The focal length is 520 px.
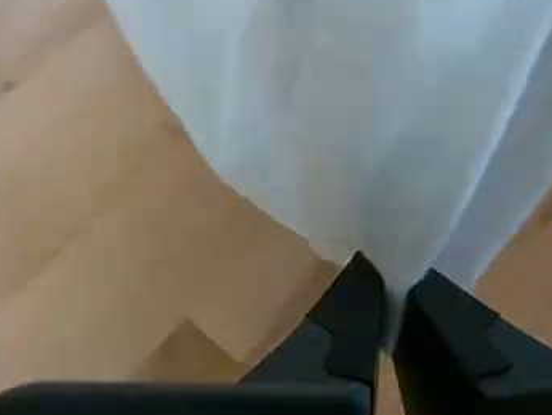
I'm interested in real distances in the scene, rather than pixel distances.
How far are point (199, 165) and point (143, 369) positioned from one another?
0.247 feet

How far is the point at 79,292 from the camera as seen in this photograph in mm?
186

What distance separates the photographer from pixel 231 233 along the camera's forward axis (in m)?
0.197

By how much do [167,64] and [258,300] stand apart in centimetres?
9.2

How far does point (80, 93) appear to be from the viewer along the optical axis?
17.8cm

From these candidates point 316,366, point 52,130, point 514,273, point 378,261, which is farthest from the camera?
point 514,273

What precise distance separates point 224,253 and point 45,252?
58mm

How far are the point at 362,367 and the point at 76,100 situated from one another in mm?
149

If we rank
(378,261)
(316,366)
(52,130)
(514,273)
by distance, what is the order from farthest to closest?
1. (514,273)
2. (52,130)
3. (378,261)
4. (316,366)

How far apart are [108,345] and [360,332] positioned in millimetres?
142

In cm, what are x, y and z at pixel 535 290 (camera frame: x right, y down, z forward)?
(12.6, 4.1, 23.9)

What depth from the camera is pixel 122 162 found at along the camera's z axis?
0.184m

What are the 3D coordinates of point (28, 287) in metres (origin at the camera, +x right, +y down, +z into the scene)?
(-0.080, 0.026, 0.181)

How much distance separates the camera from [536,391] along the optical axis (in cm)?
4.2

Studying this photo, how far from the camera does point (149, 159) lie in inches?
7.34

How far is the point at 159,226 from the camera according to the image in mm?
190

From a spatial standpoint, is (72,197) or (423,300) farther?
(72,197)

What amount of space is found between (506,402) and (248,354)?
0.539 ft

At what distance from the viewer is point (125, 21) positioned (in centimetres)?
17.8

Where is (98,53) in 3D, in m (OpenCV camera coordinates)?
(-0.058, -0.051, 0.178)

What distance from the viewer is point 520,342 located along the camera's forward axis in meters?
0.064

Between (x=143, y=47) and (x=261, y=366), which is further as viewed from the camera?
(x=143, y=47)

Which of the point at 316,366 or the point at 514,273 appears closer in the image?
the point at 316,366
